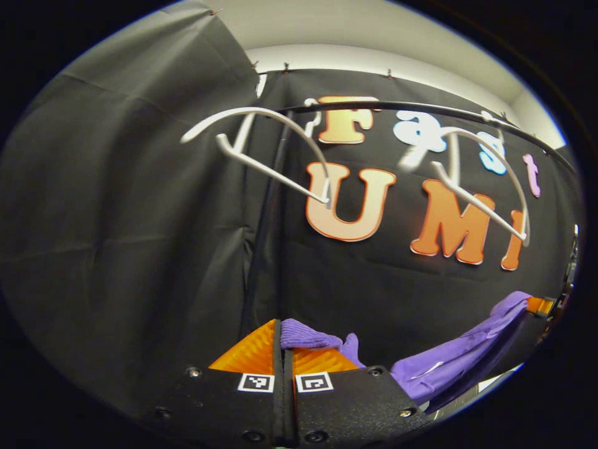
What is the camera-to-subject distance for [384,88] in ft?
2.19

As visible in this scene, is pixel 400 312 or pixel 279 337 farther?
pixel 400 312

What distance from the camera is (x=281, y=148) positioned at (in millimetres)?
325

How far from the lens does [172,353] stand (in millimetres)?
424

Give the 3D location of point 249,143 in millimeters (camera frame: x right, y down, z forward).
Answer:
(-216, -416, 806)

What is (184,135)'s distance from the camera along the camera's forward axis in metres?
0.42

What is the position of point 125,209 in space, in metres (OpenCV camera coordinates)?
(-0.363, -0.039, 0.300)

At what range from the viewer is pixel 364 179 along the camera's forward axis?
2.206 feet

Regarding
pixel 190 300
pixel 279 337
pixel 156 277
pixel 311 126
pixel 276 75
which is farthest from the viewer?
pixel 276 75

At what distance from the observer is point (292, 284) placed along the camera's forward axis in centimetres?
79.9

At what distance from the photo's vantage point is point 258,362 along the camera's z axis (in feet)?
0.25

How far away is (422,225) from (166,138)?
84.1 centimetres

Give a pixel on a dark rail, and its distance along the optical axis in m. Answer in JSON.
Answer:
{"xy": [415, 108], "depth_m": 0.215}

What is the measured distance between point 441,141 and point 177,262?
1065 millimetres

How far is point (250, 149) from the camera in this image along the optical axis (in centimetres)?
81.3

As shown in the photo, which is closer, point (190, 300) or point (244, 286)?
point (190, 300)

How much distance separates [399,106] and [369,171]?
1.472 ft

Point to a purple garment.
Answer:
(446, 358)

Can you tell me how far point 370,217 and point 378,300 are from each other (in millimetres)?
358
